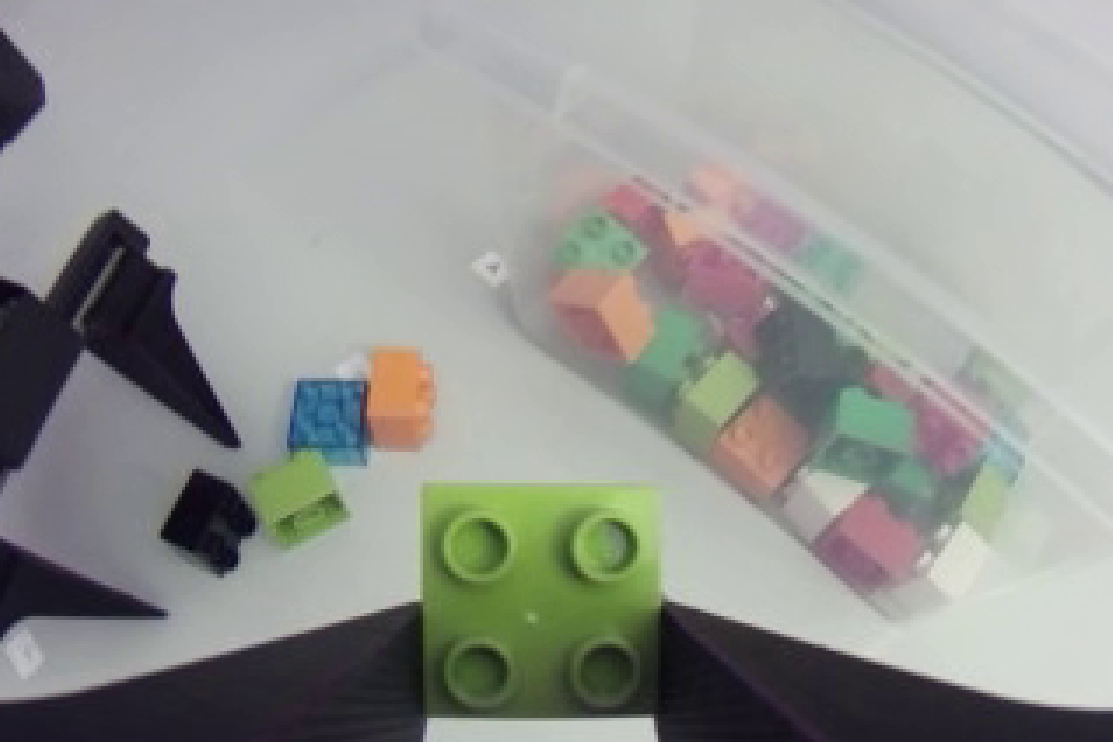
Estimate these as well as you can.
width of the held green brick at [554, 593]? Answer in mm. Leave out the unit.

30

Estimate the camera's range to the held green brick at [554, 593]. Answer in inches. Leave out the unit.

3.7

